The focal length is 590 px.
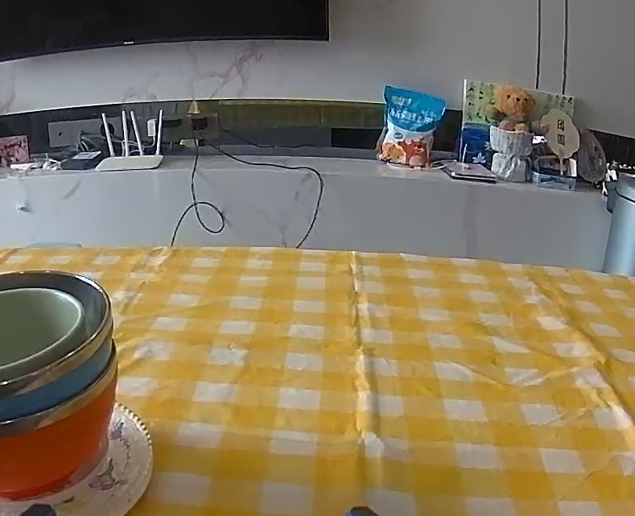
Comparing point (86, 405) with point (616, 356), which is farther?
point (616, 356)

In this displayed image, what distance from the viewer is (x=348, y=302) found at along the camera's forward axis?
59.3cm

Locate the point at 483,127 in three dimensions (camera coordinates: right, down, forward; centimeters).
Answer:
(53.2, -42.3, 185.0)

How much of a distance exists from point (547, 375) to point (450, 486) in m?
0.18

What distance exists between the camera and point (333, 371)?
1.517ft

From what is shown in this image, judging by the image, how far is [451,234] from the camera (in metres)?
1.73

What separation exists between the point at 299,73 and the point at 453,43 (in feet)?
1.62

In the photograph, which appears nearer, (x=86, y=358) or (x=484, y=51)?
(x=86, y=358)

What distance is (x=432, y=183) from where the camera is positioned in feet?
5.55

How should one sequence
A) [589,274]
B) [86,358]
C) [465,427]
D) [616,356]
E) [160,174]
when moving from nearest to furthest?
[86,358]
[465,427]
[616,356]
[589,274]
[160,174]

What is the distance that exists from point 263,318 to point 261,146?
1436 mm

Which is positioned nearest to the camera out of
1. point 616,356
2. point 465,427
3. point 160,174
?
point 465,427

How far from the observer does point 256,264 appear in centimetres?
67.7

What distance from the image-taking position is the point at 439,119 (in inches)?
72.14

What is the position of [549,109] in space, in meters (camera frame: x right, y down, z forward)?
(0.756, -0.496, 1.820)

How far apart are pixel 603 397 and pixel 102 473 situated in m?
0.38

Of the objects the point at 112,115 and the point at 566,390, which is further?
the point at 112,115

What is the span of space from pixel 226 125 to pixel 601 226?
1.21 metres

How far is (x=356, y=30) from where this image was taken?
1788 mm

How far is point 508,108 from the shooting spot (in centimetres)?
178.4

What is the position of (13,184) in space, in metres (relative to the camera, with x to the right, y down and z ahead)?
(-0.911, -0.255, 1.683)

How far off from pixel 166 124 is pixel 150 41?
28.2 centimetres

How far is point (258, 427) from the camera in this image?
0.39 meters
